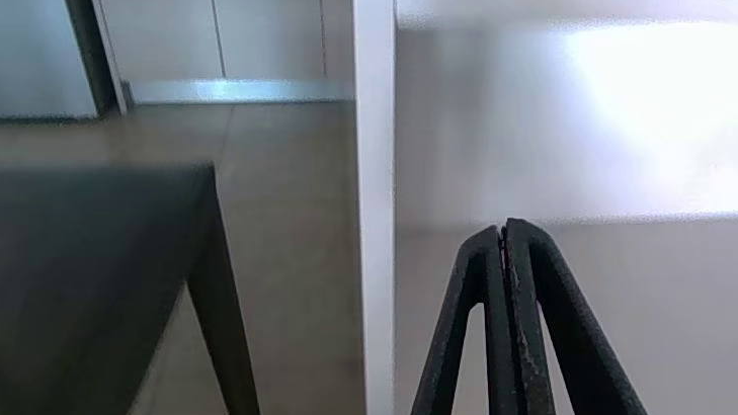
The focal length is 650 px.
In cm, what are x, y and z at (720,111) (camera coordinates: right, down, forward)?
(39.6, -10.9, 70.0)

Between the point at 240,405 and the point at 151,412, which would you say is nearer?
the point at 240,405

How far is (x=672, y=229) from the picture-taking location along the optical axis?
0.74 m

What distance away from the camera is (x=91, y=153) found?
6.470ft

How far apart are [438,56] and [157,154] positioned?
1.47 m

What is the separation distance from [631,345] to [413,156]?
0.30 m

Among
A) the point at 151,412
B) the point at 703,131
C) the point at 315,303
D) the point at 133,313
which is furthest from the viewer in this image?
the point at 315,303

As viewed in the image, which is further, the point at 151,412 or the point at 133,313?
the point at 151,412

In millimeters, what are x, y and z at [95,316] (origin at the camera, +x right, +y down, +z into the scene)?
(-184, 76, 468)

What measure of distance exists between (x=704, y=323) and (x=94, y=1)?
2.01m

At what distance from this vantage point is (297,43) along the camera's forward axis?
218.8 centimetres

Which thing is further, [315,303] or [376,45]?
[315,303]

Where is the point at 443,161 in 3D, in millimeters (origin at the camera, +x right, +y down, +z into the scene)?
(85, -49, 720)

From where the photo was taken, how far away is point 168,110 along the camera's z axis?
222.5cm

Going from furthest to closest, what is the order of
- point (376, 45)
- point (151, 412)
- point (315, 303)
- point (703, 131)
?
point (315, 303), point (151, 412), point (703, 131), point (376, 45)

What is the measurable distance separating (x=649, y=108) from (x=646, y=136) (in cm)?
3.3

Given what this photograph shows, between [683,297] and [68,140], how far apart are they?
1.87 meters

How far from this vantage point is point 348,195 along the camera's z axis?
5.747 ft

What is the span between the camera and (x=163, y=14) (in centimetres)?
213.4

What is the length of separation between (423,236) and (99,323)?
0.37 meters

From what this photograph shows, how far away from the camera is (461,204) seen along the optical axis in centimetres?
74.7

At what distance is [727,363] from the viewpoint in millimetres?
550

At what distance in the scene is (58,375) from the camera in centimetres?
41.6
